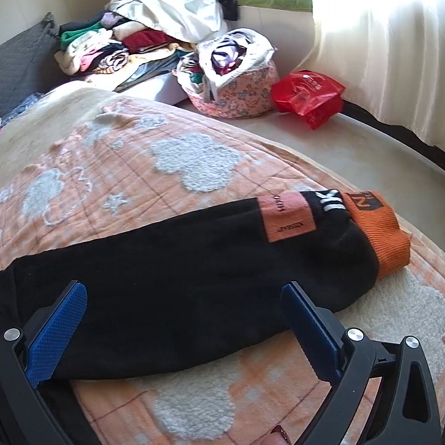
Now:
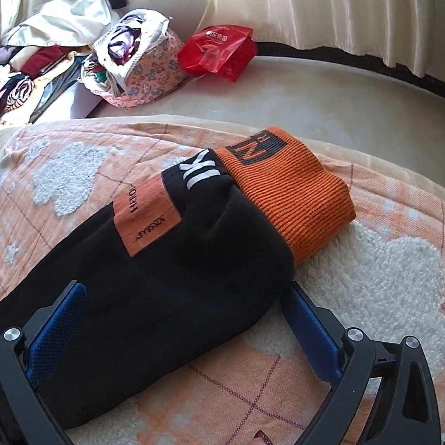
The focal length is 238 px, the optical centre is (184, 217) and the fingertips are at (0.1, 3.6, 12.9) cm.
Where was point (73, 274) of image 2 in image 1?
[200, 243]
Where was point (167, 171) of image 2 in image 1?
[305, 193]
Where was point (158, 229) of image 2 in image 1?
[296, 229]
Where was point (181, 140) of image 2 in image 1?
[308, 173]
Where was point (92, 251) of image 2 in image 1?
[234, 228]
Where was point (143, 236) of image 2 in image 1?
[284, 231]
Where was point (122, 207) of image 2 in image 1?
[268, 205]
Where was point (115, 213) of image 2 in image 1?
[261, 207]
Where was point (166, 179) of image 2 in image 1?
[307, 198]
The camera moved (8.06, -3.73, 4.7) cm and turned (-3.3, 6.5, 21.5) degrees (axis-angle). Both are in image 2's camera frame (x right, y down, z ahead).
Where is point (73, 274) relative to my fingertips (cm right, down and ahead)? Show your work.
Match in image 1: (200, 243)
Lens distortion: too large to triangulate
Estimated depth ≈ 15.5 cm
Right of the camera ≈ -8.0 cm
Down from the camera ≈ 4.1 cm
From the fingertips = (right, down, depth) − fingertips = (-8.0, 4.1, 15.5) − (0.1, 3.6, 12.9) = (-8.1, 0.5, 2.6) cm
Is that point where the fingertips would close? no
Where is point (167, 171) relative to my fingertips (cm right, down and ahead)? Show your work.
Match in image 1: (305, 193)
Lens distortion: too large to triangulate
Estimated depth ≈ 15.4 cm
Right of the camera = (x − centre x) × depth ÷ focal length = (167 − 184) × 15.4 ÷ 238 = -1.1 cm
Down from the camera = (y − centre y) × depth ÷ focal length = (171 − 217) × 15.4 ÷ 238 = -3.0 cm
From the fingertips = (right, down, depth) − fingertips = (-1.1, -3.0, 15.4) − (0.1, 3.6, 12.9) = (-1.2, -6.6, 2.5) cm
Is that point where the fingertips would close? no
